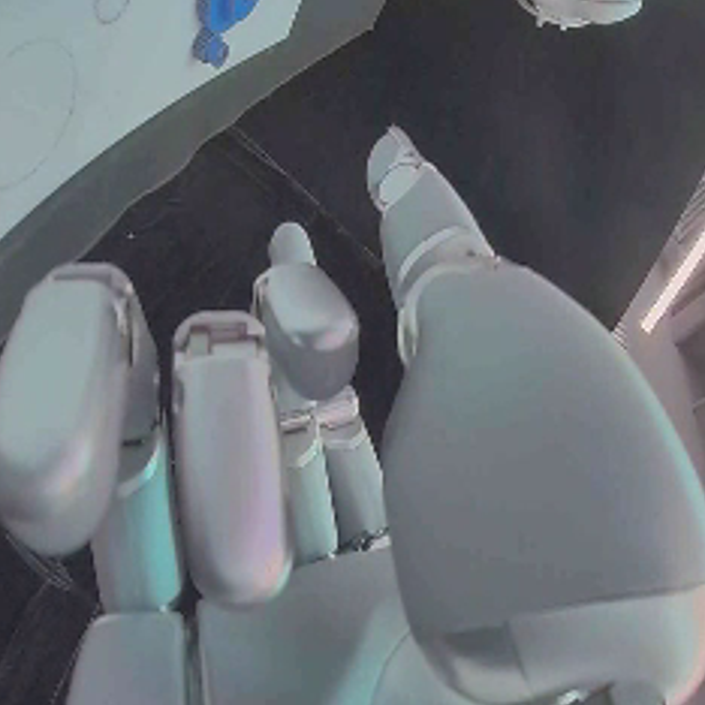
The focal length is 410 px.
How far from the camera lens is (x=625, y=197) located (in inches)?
39.28

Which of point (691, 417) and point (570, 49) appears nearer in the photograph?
point (570, 49)

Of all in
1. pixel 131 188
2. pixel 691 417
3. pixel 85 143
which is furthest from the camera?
pixel 691 417

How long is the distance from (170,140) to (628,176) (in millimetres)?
1207

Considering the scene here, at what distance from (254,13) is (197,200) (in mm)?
502

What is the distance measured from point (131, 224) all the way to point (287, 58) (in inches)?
15.78

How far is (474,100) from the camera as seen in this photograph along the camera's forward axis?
3.047 ft

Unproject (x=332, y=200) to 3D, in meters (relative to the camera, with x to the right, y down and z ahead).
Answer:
(-0.049, -0.285, 0.926)

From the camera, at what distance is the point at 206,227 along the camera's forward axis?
29.72 inches

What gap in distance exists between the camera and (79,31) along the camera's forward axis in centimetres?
14.5

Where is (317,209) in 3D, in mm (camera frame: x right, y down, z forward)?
(-81, -259, 898)

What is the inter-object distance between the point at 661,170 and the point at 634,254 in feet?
0.773

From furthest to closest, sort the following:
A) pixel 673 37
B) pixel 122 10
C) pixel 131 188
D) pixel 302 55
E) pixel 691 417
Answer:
1. pixel 691 417
2. pixel 673 37
3. pixel 302 55
4. pixel 131 188
5. pixel 122 10

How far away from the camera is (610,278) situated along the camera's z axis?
1.106 m

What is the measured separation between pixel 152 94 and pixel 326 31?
350 millimetres

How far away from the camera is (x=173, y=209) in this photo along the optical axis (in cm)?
71.2

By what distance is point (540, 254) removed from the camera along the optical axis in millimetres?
1089

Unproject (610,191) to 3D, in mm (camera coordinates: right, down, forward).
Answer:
(755, -375, 995)

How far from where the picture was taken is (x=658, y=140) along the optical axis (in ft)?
3.011

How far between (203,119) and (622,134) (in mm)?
1133

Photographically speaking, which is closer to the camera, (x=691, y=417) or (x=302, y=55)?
(x=302, y=55)

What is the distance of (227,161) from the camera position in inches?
31.11
